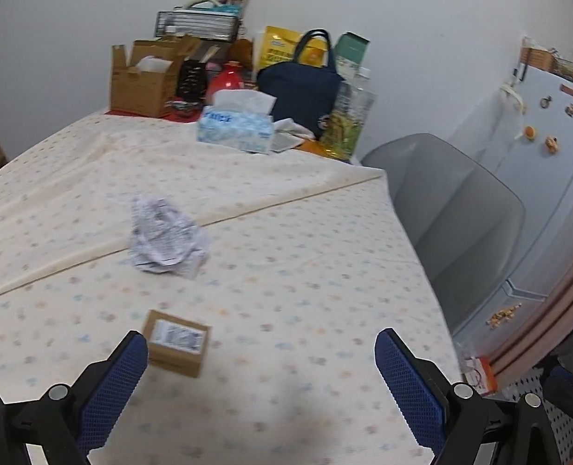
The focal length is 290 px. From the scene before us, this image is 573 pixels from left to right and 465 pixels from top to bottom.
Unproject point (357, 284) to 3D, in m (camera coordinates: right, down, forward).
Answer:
(0.081, 0.057, 0.313)

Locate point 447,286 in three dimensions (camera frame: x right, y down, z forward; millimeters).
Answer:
(367, 113, 566)

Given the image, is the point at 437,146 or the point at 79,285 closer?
the point at 79,285

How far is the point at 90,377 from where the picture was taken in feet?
0.211

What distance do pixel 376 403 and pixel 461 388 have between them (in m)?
0.166

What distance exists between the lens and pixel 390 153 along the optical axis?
0.710 metres

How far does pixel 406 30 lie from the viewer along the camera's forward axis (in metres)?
0.799

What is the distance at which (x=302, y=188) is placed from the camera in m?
0.432

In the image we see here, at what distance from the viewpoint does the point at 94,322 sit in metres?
0.176

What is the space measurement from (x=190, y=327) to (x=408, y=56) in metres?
1.139

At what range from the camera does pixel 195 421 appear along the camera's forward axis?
149mm

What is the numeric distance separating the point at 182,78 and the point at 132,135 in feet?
1.406

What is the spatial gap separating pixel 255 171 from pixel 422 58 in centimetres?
92.0

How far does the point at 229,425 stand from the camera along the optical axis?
15.4 centimetres

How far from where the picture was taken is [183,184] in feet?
1.194

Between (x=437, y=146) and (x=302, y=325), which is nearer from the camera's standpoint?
(x=302, y=325)

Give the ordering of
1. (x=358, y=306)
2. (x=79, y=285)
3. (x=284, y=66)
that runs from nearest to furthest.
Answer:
1. (x=79, y=285)
2. (x=358, y=306)
3. (x=284, y=66)
